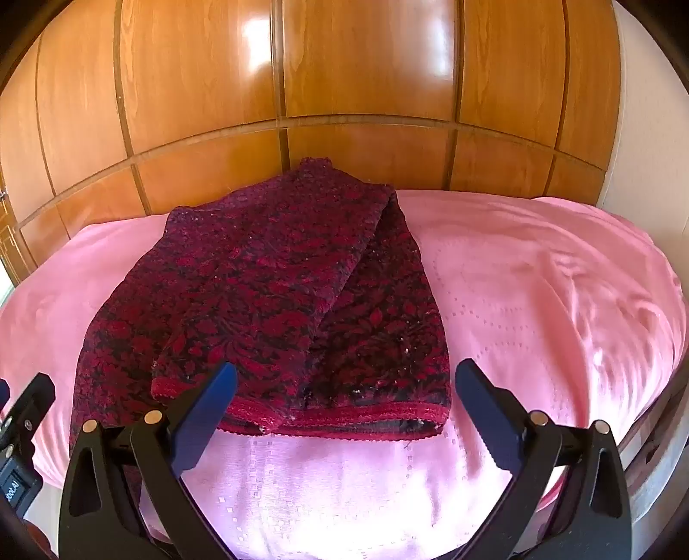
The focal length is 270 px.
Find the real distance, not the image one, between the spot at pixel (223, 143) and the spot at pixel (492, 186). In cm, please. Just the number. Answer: 61.5
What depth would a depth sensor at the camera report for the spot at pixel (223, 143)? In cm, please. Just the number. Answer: 42.7
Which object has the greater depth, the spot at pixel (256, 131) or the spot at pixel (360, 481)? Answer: spot at pixel (256, 131)
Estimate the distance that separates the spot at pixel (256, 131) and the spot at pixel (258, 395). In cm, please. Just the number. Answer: 47.5
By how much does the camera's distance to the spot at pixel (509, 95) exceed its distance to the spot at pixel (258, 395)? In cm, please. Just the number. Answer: 23.4
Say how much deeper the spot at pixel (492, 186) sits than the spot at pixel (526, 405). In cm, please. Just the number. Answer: 36.9
